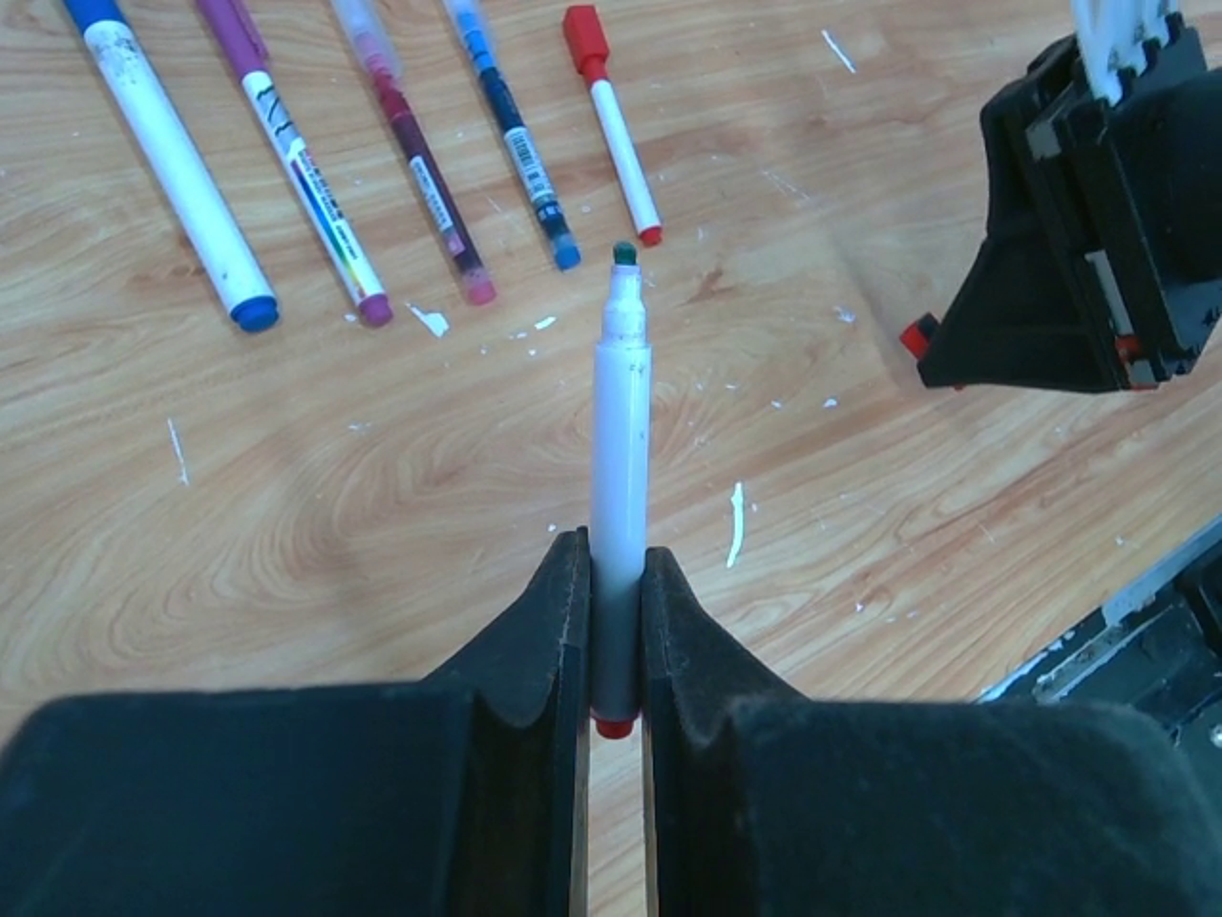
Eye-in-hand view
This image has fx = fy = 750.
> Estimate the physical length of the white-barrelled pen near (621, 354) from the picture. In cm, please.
7.6 cm
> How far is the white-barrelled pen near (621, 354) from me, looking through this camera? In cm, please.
11.3 cm
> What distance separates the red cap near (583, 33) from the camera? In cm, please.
30.7 cm
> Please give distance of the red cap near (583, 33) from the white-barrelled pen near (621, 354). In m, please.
0.253 m
